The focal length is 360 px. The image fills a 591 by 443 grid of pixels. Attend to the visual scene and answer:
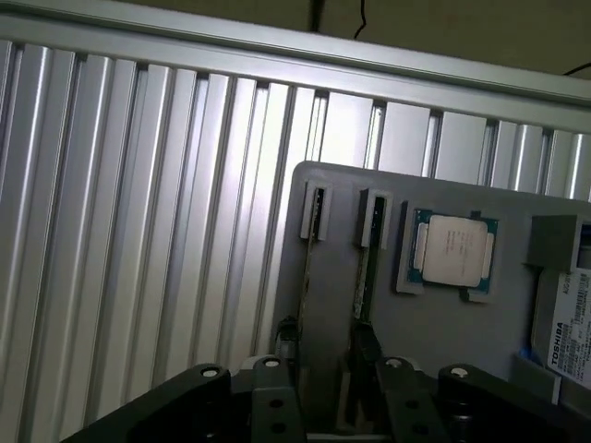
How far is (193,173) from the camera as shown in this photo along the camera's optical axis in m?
0.242

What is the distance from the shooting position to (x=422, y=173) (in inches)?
9.73

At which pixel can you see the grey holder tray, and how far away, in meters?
[434,332], 0.237 meters

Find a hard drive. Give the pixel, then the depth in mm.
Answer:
[571,329], 201 mm

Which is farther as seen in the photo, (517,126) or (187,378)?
(517,126)

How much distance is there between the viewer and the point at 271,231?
0.243 m

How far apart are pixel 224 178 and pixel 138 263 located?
3.14 inches

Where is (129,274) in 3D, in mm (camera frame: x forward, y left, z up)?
(237, 108, -32)

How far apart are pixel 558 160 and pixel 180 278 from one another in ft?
0.885

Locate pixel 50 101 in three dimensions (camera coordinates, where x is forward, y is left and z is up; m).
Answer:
(0.236, 0.160, 0.081)

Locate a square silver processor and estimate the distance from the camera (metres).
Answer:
(453,252), 0.223 metres

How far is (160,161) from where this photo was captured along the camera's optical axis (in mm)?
240

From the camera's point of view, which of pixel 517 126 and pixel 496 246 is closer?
pixel 496 246

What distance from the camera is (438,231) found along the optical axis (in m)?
0.223

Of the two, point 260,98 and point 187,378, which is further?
point 260,98

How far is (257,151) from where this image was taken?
243 millimetres

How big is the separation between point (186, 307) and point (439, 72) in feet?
0.760

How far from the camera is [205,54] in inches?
9.41

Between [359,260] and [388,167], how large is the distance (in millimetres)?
66

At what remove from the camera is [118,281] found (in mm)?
237
